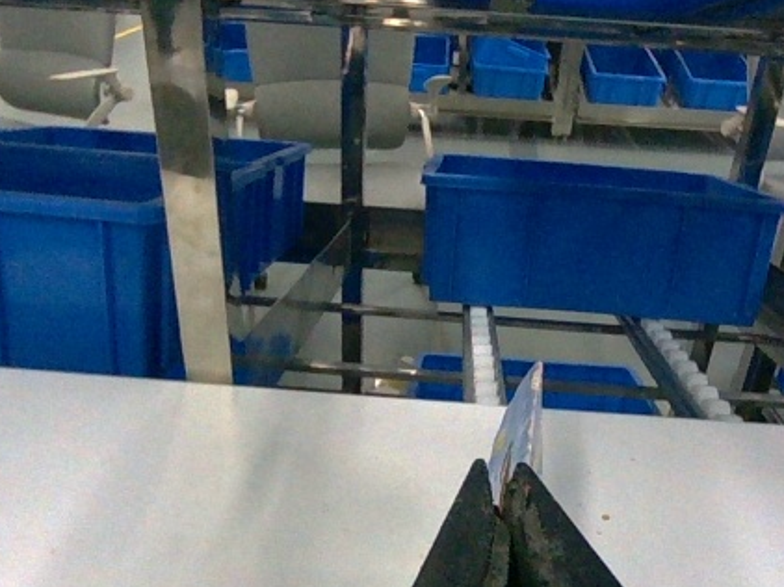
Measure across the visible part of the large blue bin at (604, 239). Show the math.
Real span: about 45.0 cm
Edge pixels: (426, 226), (770, 253)
Span in pixels = sqrt((770 - 426)^2 + (253 - 226)^2) = 345 px
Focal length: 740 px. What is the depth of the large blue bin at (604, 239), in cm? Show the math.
Distance from the camera = focal length * real span / span in pixels = 740 * 45.0 / 345 = 96.5 cm
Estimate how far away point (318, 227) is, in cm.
123.6
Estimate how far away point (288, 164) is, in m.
1.099
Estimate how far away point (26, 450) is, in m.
0.499
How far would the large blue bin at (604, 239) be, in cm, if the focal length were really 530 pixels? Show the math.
Distance from the camera = focal length * real span / span in pixels = 530 * 45.0 / 345 = 69.1 cm
